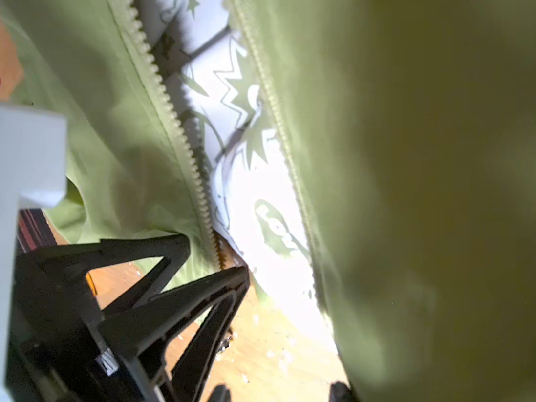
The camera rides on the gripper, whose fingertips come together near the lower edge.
**The zipper teeth at (157, 89) closer than 3 inches to the fingertips?**
No.

